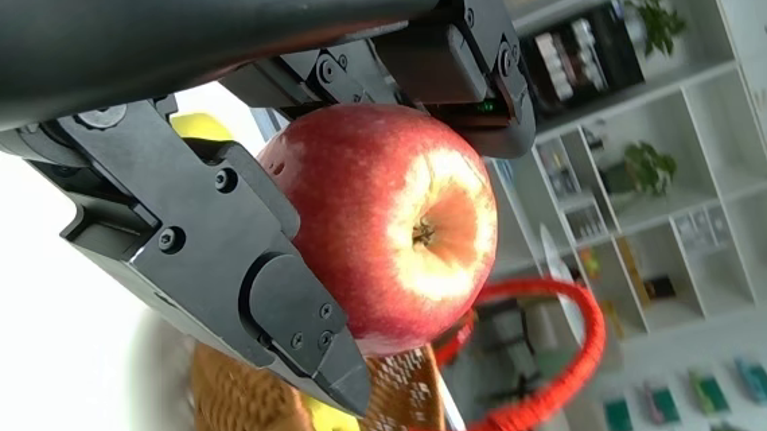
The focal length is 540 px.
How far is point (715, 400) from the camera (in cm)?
305.0
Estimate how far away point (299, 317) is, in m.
0.106
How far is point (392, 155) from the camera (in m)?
0.130
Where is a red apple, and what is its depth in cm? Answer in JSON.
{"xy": [390, 193], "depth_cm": 12.7}
